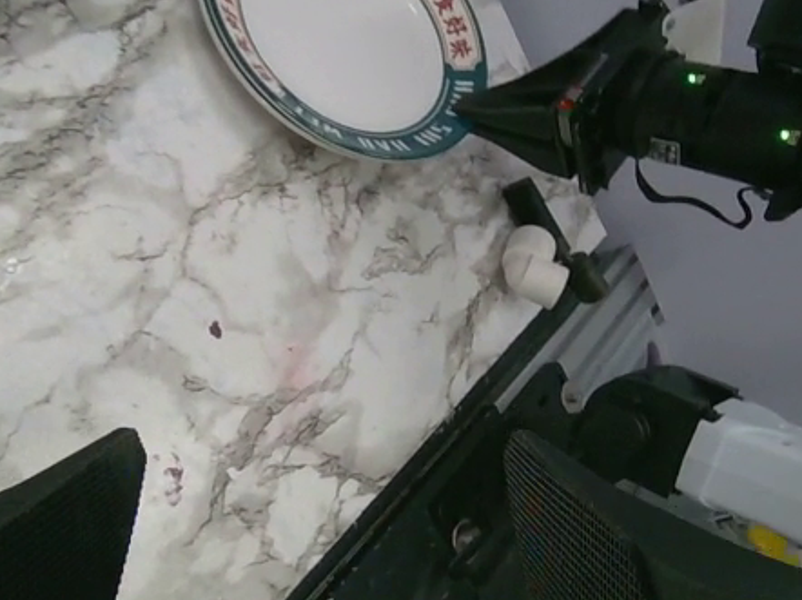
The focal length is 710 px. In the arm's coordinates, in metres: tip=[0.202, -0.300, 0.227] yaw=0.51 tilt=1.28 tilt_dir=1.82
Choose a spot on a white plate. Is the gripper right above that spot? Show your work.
White plate: pixel (334, 11)
Where the gripper would land: (17, 514)
Error right in the image ≈ 0.147 m
Error up in the image ≈ 0.338 m
Image right, in the arm's axes = (cos(yaw), sin(yaw)) = (cos(0.51), sin(0.51)) = (0.873, 0.488)
Image up, in the arm's axes = (-sin(yaw), cos(yaw)) = (-0.488, 0.873)
Move = error right · image right + error up · image up = 0.147 · (0.873, 0.488) + 0.338 · (-0.488, 0.873) = (-0.037, 0.367) m
New position = tip + move = (0.202, -0.300) + (-0.037, 0.367) = (0.165, 0.067) m
Distance to move = √((-0.037)² + 0.367²) = 0.369 m
Lined up (within 0.02 m)? 0.369 ≥ 0.02, so no
